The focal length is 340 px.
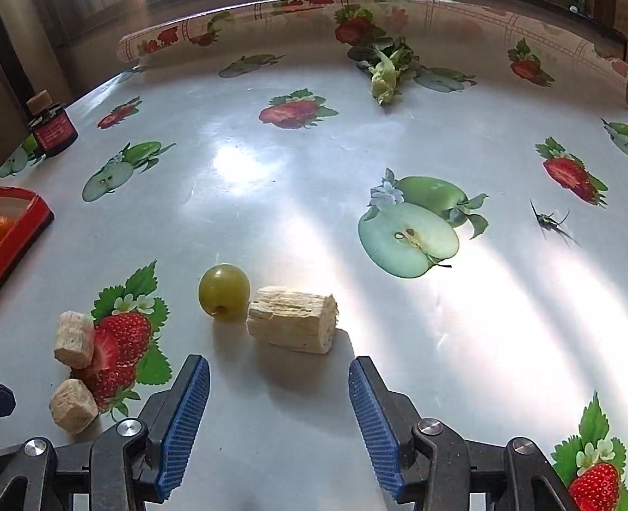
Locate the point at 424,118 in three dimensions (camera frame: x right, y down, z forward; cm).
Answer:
(10.4, -12.6, 27.9)

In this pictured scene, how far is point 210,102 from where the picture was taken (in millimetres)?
346

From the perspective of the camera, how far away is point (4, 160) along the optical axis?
132.2 cm

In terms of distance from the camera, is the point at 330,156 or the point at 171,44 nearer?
the point at 330,156

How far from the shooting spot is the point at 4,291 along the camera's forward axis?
0.635 ft

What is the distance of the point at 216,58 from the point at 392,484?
0.576 metres

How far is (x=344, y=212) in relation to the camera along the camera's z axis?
207 millimetres

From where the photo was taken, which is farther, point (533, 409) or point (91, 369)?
point (91, 369)

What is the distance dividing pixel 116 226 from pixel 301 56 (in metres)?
0.359

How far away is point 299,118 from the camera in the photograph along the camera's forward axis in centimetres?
29.1

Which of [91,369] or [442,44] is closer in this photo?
[91,369]

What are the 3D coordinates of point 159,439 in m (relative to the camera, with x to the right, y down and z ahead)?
(-0.037, 0.044, 0.066)

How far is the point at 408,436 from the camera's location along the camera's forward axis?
7.4 cm

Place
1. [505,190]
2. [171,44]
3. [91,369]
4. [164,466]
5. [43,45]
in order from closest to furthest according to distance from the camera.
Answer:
[164,466]
[91,369]
[505,190]
[171,44]
[43,45]

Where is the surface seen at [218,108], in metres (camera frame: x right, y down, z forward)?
(-0.100, -0.162, 0.331)

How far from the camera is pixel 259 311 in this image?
141mm

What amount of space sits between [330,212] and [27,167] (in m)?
0.452

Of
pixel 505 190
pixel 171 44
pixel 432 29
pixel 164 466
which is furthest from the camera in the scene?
pixel 171 44

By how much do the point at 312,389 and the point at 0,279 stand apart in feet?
0.917

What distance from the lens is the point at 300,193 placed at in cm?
22.2

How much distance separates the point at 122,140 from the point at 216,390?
31.8 cm

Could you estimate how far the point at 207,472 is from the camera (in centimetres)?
11.6

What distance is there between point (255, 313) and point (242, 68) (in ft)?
1.332
